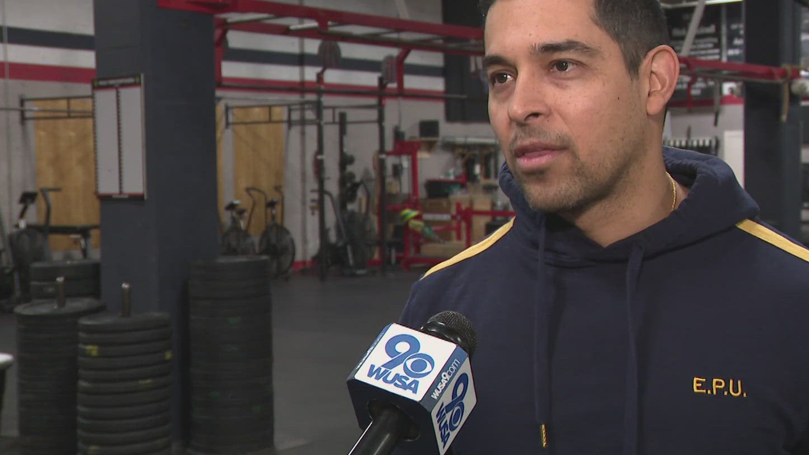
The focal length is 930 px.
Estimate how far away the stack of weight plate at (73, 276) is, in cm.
479.3
